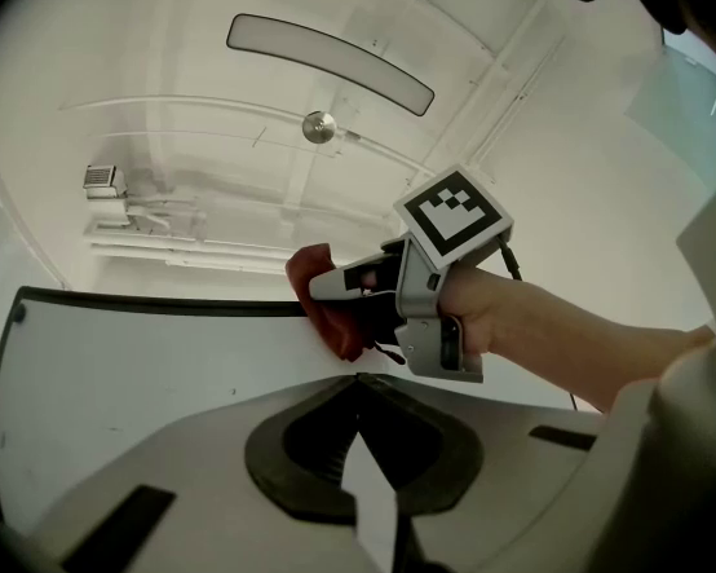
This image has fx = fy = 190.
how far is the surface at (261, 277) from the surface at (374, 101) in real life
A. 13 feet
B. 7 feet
B.
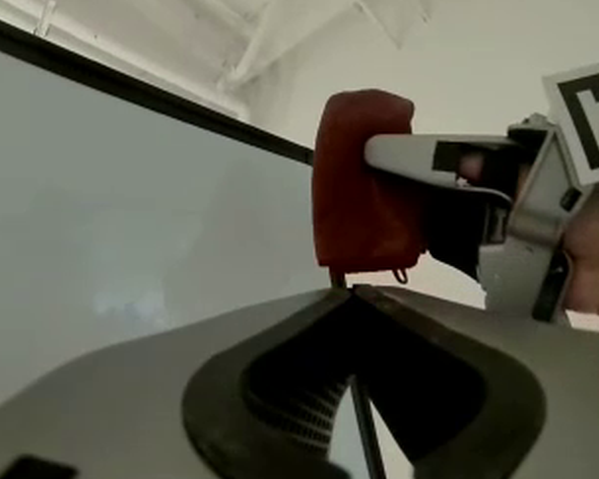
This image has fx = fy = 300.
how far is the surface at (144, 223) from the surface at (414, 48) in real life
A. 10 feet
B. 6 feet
B.
